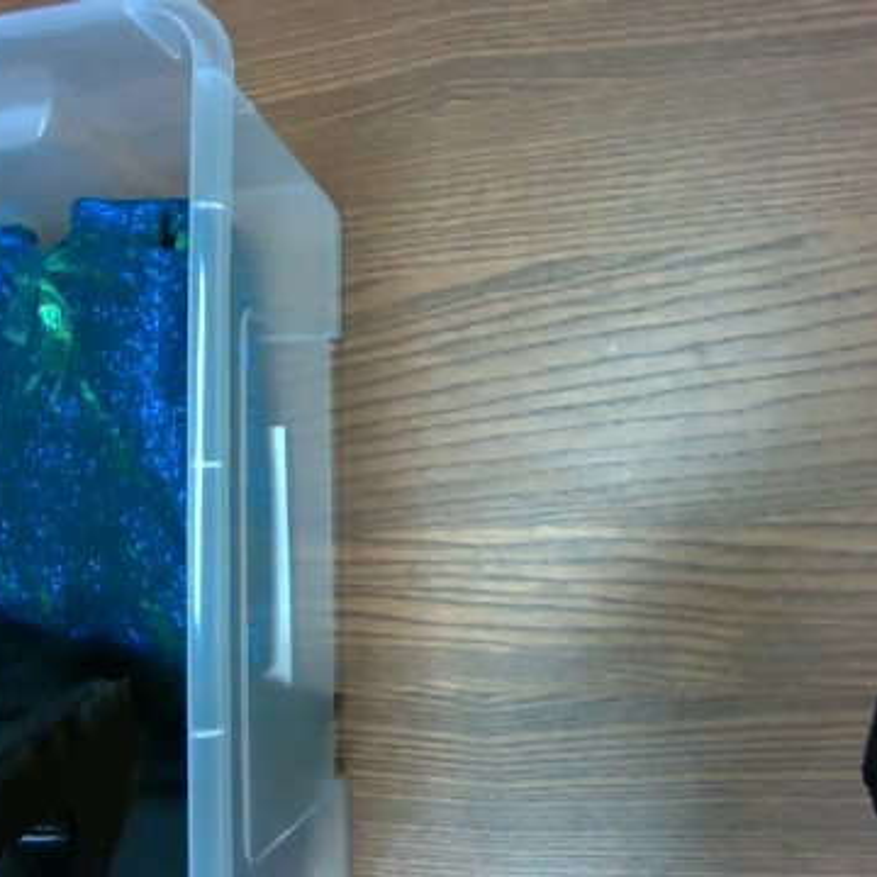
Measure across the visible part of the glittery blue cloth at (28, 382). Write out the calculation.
Real size ≈ 17.8 cm
Edge pixels: (28, 232), (28, 622)
Apparent size = 622 − 232 = 390 px
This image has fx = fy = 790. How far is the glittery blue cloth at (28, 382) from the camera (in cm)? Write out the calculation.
Depth = focal length × real size / apparent size = 790 × 17.8 / 390 = 36.1 cm
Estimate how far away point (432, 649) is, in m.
0.361
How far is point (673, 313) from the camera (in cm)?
34.7
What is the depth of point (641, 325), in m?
0.349
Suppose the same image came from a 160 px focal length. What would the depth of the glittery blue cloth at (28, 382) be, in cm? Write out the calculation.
Depth = focal length × real size / apparent size = 160 × 17.8 / 390 = 7.3 cm
